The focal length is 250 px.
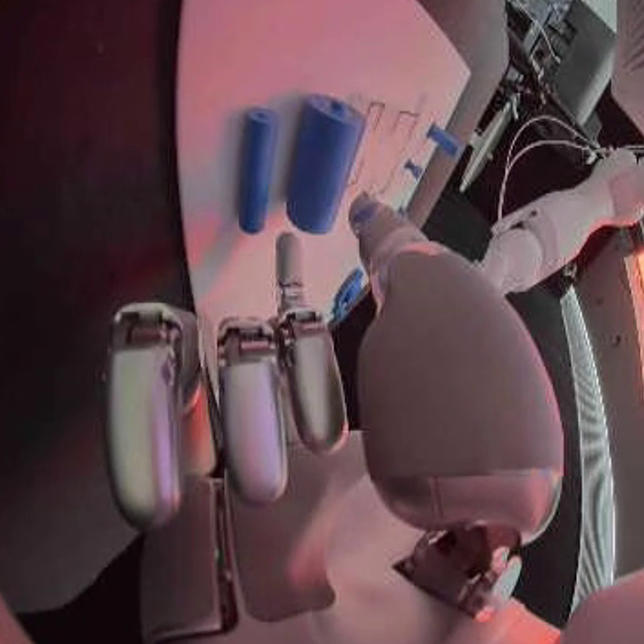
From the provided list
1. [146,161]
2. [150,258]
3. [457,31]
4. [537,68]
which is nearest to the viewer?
[146,161]

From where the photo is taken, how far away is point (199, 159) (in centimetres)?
8.8

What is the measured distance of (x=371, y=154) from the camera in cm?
17.1

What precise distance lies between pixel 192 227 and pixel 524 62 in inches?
34.08

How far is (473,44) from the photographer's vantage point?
0.630ft

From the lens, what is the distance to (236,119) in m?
0.089

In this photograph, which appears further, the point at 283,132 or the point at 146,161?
the point at 283,132

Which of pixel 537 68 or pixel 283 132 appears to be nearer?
pixel 283 132

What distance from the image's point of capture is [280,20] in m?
0.069

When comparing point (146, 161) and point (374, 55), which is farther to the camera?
point (374, 55)

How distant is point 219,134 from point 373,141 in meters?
0.117

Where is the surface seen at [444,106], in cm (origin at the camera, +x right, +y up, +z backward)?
(15.8, 22.7, -24.6)

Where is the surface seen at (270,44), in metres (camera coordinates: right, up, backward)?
(-0.024, 0.090, -0.074)

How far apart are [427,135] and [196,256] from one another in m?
0.281

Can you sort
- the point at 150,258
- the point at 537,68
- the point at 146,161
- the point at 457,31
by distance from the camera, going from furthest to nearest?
the point at 537,68 > the point at 457,31 > the point at 150,258 > the point at 146,161

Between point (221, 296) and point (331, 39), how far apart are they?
0.459 feet

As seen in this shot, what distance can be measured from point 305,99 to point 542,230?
426mm

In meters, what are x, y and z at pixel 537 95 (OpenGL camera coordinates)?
(0.619, 0.522, -0.408)

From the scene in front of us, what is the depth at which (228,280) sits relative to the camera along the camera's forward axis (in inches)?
6.15

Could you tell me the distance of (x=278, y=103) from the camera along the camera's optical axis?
98 millimetres

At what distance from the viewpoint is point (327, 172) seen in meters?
0.116

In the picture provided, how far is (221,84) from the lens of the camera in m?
0.073

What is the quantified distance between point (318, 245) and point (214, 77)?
0.162m
